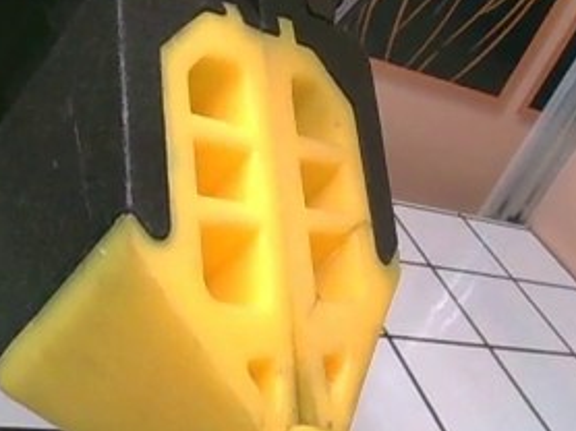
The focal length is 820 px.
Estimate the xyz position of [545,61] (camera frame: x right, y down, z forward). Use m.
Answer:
(0.277, -0.166, 0.882)

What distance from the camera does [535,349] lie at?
690 mm

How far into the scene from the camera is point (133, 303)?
0.302ft

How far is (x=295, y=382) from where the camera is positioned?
0.335 ft

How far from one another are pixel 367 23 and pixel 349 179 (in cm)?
68.4

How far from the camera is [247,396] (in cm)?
9.6

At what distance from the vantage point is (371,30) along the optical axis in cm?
78.3

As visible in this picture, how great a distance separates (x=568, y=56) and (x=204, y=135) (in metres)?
0.865

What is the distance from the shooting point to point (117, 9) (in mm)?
97

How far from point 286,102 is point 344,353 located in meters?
0.035

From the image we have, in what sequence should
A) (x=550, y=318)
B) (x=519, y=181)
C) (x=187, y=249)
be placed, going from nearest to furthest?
(x=187, y=249), (x=550, y=318), (x=519, y=181)

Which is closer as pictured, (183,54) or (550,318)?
(183,54)

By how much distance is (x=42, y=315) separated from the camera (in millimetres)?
99

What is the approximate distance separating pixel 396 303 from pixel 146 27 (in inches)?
22.51

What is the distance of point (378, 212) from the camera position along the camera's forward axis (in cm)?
12.4

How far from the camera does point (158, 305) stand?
9.1 centimetres

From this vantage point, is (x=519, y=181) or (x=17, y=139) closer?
(x=17, y=139)

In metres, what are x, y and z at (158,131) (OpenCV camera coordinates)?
(-0.015, -0.010, 0.096)

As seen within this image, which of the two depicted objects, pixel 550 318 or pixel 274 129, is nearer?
pixel 274 129

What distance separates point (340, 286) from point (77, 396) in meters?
0.039

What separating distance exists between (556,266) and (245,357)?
81.1cm

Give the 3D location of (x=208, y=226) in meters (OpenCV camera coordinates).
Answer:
(-0.010, 0.001, 0.100)

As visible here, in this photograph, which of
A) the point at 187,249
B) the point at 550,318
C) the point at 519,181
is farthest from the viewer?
the point at 519,181
